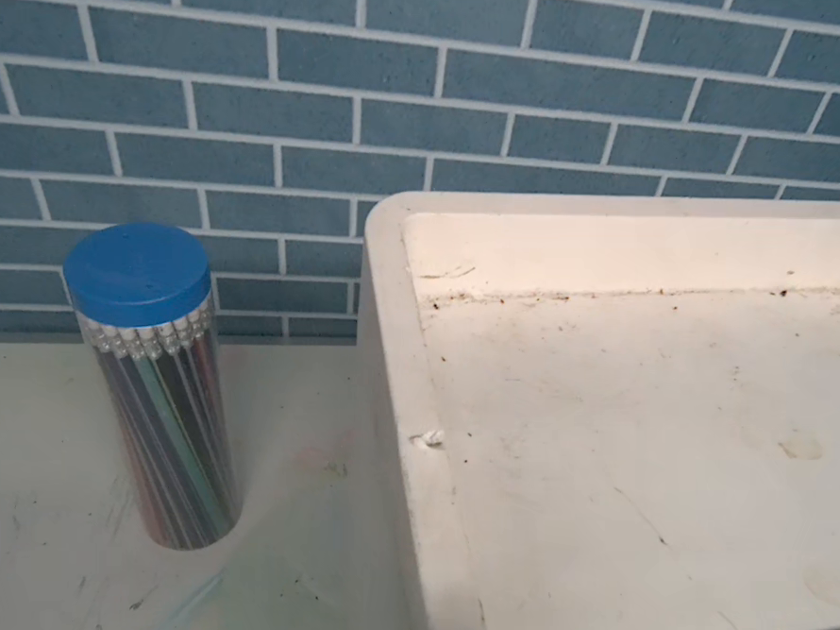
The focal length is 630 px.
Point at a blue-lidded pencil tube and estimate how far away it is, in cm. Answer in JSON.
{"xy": [135, 270], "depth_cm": 31.9}
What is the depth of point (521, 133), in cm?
52.6
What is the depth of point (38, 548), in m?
0.425
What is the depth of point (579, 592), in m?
0.186
